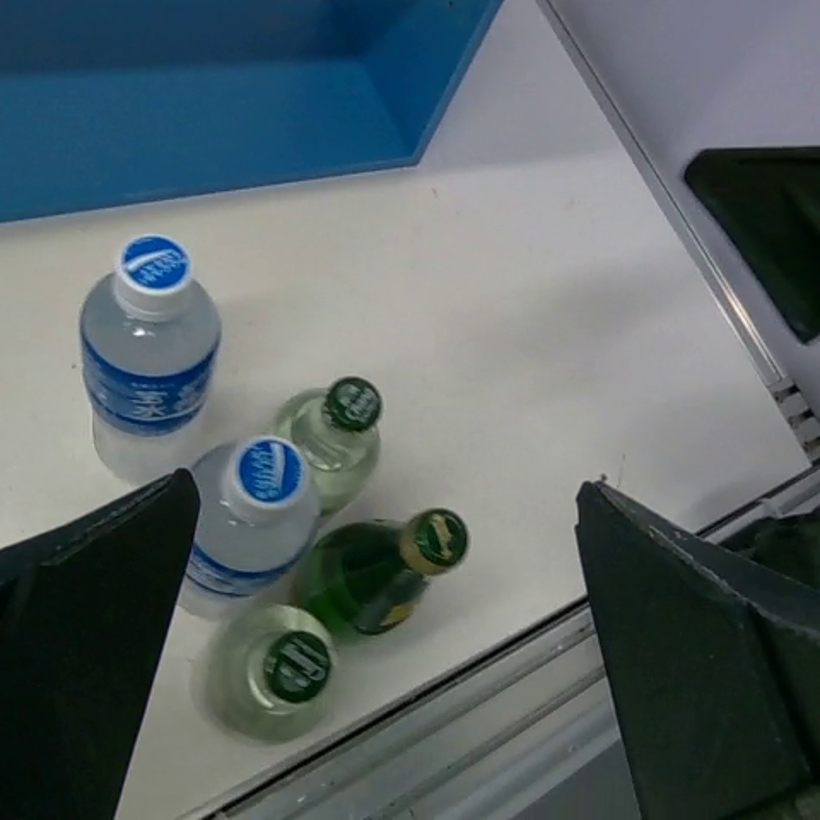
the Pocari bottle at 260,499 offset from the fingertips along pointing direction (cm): 4.7
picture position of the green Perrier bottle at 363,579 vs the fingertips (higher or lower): lower
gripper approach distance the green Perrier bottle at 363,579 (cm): 7.0
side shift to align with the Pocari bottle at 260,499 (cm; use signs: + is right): -4.9
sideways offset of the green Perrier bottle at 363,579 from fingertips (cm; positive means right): -1.9
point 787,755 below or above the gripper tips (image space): below
